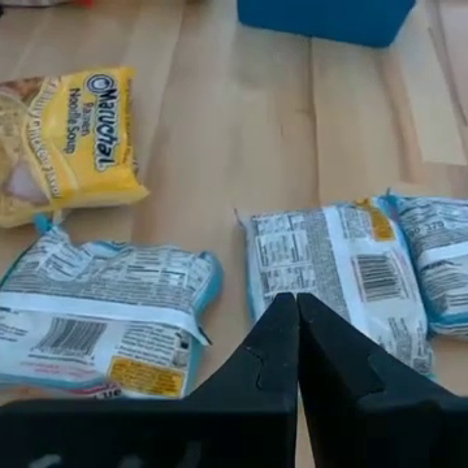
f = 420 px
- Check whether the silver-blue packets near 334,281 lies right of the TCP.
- Yes
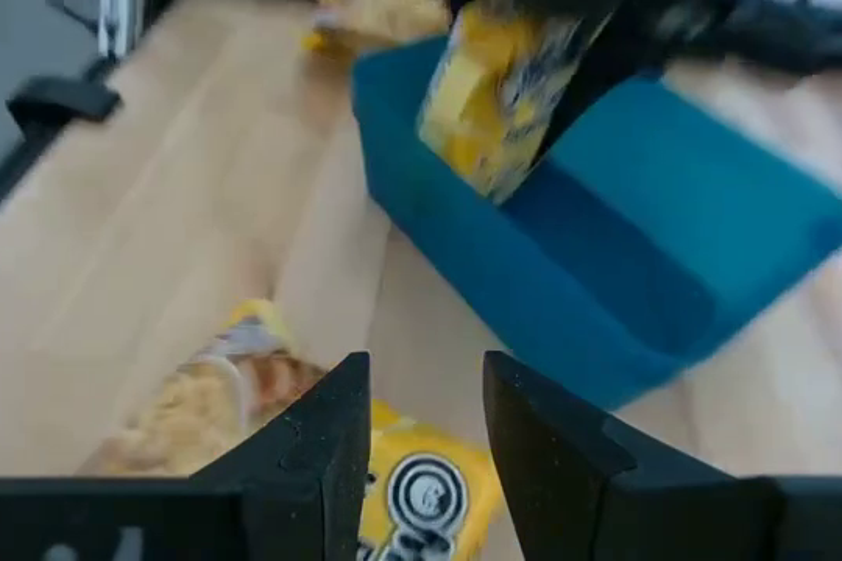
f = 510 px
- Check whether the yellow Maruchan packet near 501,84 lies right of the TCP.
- Yes
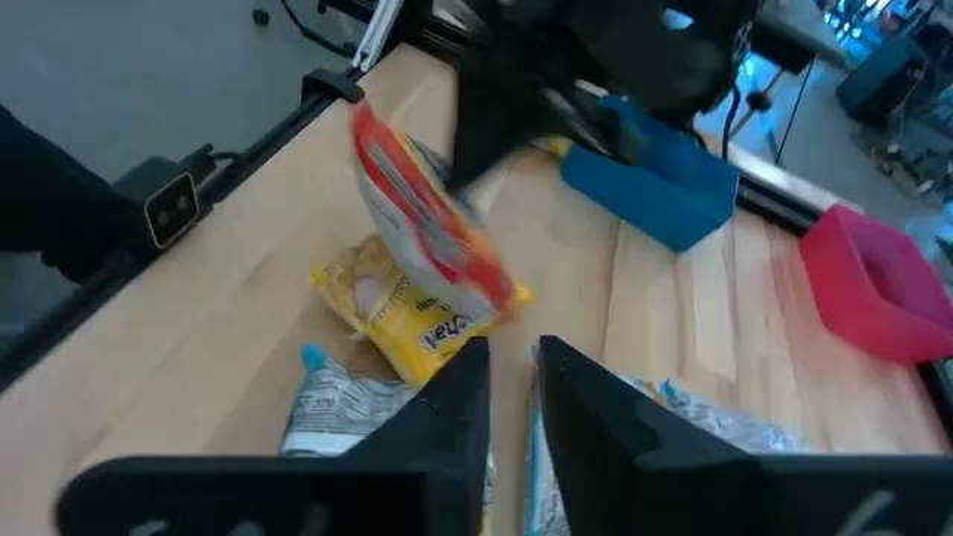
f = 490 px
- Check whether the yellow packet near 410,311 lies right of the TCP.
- No
